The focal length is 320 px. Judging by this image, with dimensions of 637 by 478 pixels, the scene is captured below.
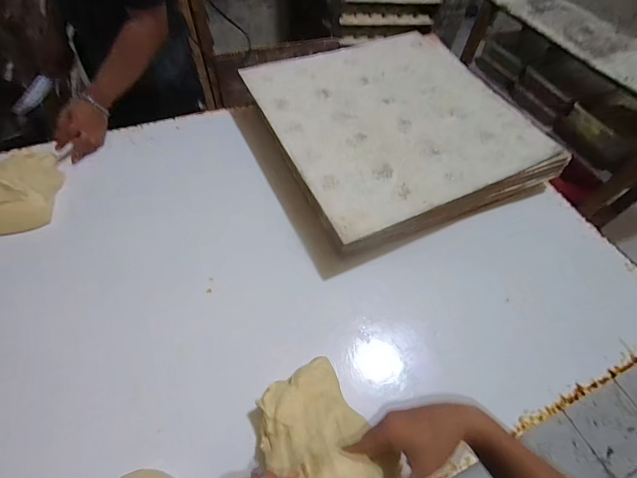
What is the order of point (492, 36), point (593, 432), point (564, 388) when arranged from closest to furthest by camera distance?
point (564, 388) → point (593, 432) → point (492, 36)

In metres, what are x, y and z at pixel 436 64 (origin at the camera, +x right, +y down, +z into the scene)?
(0.328, -0.484, 0.884)

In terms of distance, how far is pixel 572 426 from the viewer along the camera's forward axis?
48.24 inches

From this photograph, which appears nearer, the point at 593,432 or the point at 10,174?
the point at 10,174

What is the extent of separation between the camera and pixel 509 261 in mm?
722

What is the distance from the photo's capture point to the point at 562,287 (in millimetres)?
688

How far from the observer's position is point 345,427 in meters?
0.445

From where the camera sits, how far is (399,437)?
0.323m

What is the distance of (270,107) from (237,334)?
2.018ft

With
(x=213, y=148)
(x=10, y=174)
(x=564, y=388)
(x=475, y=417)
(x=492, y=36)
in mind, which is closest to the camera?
(x=475, y=417)

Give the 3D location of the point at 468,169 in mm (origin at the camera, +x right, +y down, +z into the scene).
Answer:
(319, -148, 678)

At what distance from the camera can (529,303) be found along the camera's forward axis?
26.29 inches

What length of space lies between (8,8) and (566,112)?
7.238 ft

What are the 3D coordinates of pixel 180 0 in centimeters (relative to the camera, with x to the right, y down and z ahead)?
(-54.8, -95.0, 126.9)

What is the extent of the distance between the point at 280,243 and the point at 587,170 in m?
1.297

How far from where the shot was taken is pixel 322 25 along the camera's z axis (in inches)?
60.63

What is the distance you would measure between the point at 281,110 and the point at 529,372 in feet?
2.445

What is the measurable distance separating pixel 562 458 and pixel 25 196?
5.949ft

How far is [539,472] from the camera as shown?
30.6 centimetres

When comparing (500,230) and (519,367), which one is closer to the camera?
(519,367)

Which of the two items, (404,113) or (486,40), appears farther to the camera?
(486,40)

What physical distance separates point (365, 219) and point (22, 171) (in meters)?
0.721

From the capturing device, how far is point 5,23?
1.186 meters
